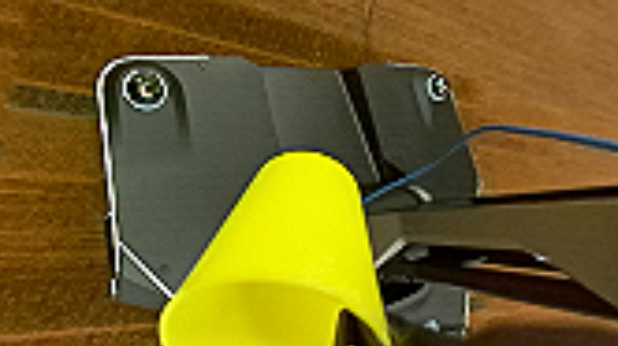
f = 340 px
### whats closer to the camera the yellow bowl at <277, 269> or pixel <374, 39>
the yellow bowl at <277, 269>

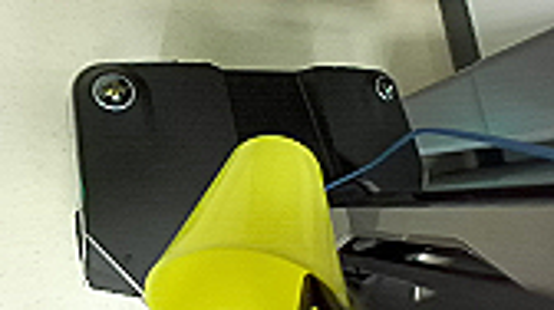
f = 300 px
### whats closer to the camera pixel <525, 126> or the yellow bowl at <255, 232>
the yellow bowl at <255, 232>

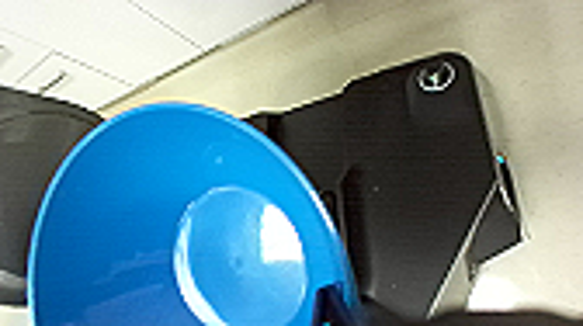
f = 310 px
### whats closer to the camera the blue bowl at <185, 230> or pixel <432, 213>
the blue bowl at <185, 230>

